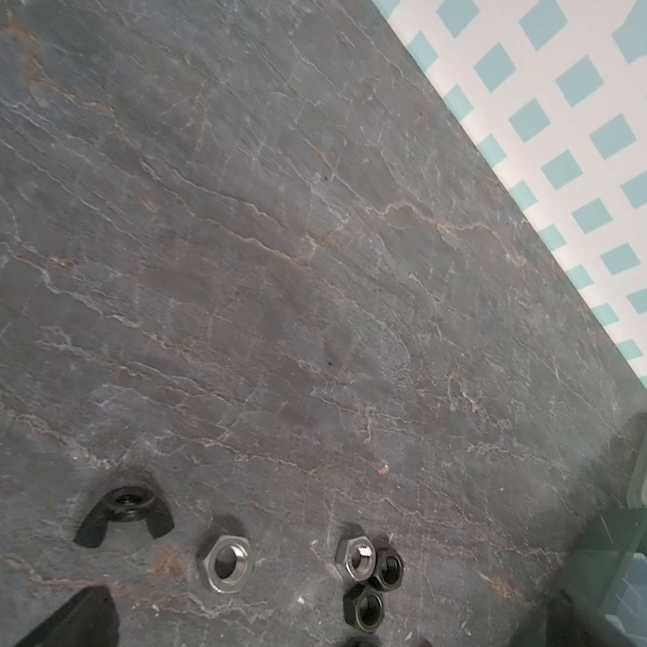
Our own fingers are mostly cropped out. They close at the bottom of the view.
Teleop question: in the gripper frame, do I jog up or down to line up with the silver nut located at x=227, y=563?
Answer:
Down
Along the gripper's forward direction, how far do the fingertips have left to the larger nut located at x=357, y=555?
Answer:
11.8 cm
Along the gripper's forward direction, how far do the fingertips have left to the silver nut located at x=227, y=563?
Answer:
8.8 cm
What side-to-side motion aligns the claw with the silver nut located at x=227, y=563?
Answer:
4.6 cm to the left
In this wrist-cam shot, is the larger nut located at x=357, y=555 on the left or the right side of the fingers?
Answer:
Right
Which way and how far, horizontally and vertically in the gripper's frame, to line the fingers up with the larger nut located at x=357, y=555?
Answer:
2.0 cm to the right and 11.5 cm down
